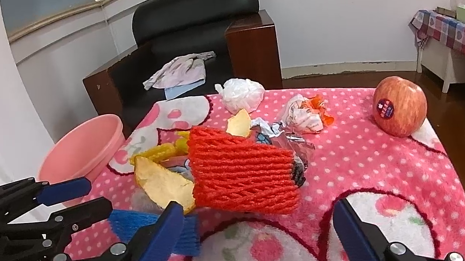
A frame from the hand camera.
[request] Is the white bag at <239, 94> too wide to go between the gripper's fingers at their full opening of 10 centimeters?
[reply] no
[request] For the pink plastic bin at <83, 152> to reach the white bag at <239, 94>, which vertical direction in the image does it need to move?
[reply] up
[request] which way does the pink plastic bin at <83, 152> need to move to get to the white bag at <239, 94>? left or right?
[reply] right
